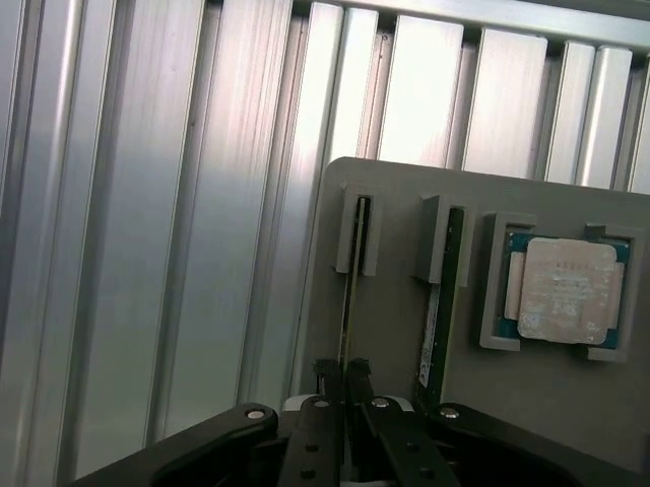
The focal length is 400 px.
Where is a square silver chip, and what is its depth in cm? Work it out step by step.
Position in the image: (568, 289)
Opposite edges: (564, 343), (577, 240)
Size in the image = √((577 - 564)² + (343 - 240)²) = 104 px
Real size ≈ 4.3 cm
Distance from the camera = focal length × real size / size in the image = 400 × 4.3 / 104 = 16.5 cm
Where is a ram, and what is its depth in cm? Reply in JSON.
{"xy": [352, 285], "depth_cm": 15.6}
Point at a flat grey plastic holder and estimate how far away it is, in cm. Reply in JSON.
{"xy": [569, 416], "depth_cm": 17.7}
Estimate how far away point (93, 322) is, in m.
0.18
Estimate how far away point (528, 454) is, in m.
0.08
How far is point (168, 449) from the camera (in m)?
0.08
